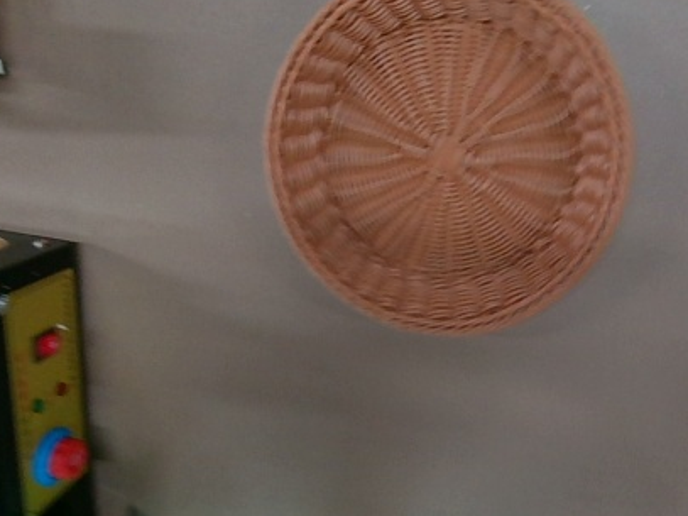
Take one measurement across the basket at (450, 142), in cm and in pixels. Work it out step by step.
Real size ≈ 29.1 cm
Edge pixels: (264, 145), (631, 145)
Size in the image = 631 - 264 = 367 px
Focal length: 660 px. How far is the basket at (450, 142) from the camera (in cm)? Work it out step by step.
Depth = focal length · real size / size in the image = 660 · 29.1 / 367 = 52.3 cm
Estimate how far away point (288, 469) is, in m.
0.70
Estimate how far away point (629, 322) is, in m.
0.61
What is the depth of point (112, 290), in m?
0.65
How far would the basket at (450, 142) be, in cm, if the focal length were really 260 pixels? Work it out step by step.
Depth = focal length · real size / size in the image = 260 · 29.1 / 367 = 20.6 cm
